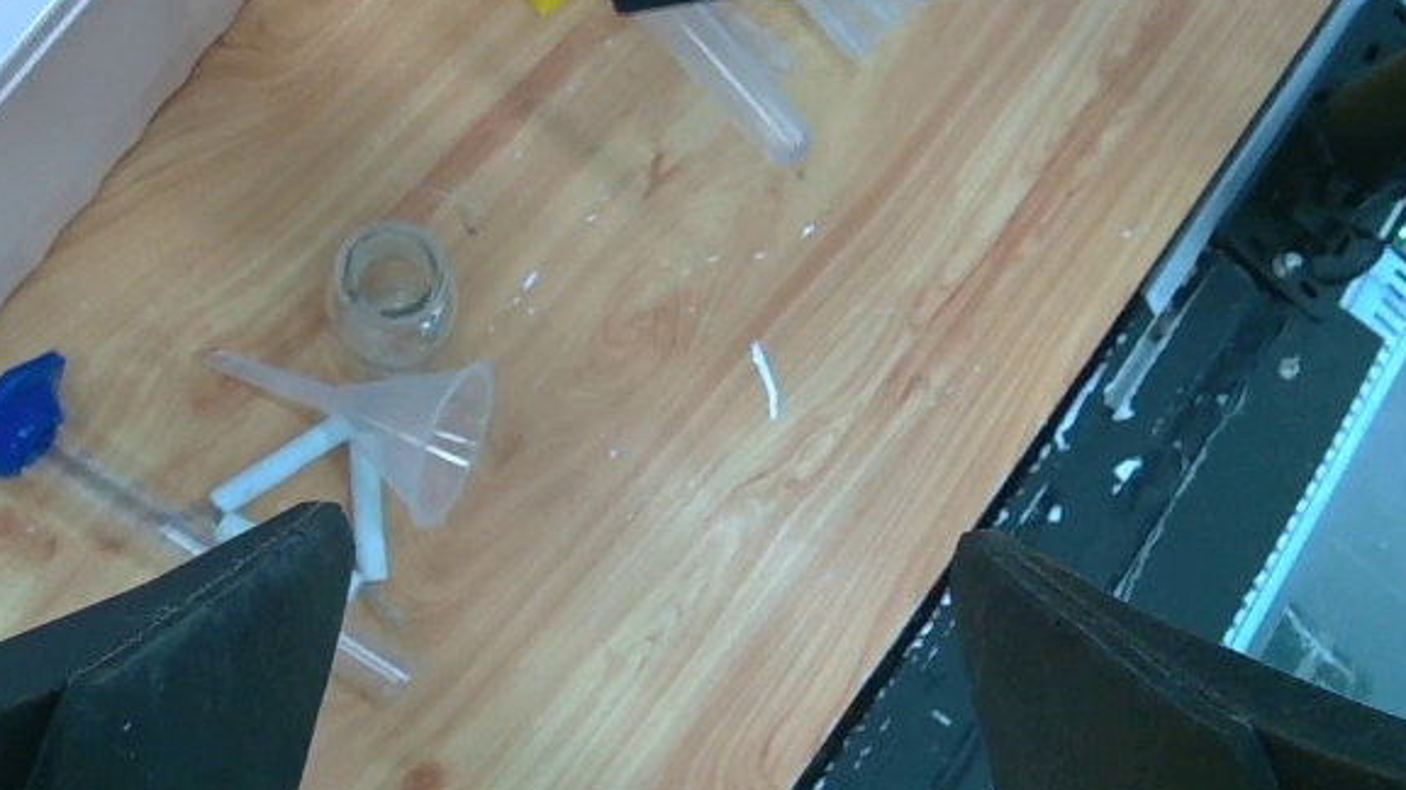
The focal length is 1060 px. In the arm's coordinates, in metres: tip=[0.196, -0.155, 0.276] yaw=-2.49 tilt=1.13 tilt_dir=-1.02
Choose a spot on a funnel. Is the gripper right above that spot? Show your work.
Funnel: at (420, 413)
Where the gripper would land: (504, 619)
Offset right in the image ~ -0.036 m
Offset up in the image ~ 0.071 m
Image right, in the arm's axes = (cos(yaw), sin(yaw)) = (cos(-2.49), sin(-2.49)) = (-0.795, -0.606)
Image up, in the arm's axes = (-sin(yaw), cos(yaw)) = (0.606, -0.795)
Move = offset right * image right + offset up * image up = -0.036 * (-0.795, -0.606) + 0.071 * (0.606, -0.795) = (0.072, -0.035) m
Goal = tip + move = (0.196, -0.155) + (0.072, -0.035) = (0.268, -0.190) m
Distance to move = sqrt(0.072**2 + (-0.035)**2) = 0.080 m
Lined up (within 0.02 m)? 0.080 >= 0.02, so no
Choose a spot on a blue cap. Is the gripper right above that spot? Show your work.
Blue cap: at (3, 437)
Where the gripper would land: (504, 619)
Offset right in the image ~ -0.169 m
Offset up in the image ~ 0.051 m
Image right, in the arm's axes = (cos(yaw), sin(yaw)) = (cos(-2.49), sin(-2.49)) = (-0.795, -0.606)
Image up, in the arm's axes = (-sin(yaw), cos(yaw)) = (0.606, -0.795)
Move = offset right * image right + offset up * image up = -0.169 * (-0.795, -0.606) + 0.051 * (0.606, -0.795) = (0.165, 0.062) m
Goal = tip + move = (0.196, -0.155) + (0.165, 0.062) = (0.361, -0.093) m
Distance to move = sqrt(0.165**2 + 0.062**2) = 0.176 m
Lined up (within 0.02 m)? 0.176 >= 0.02, so no
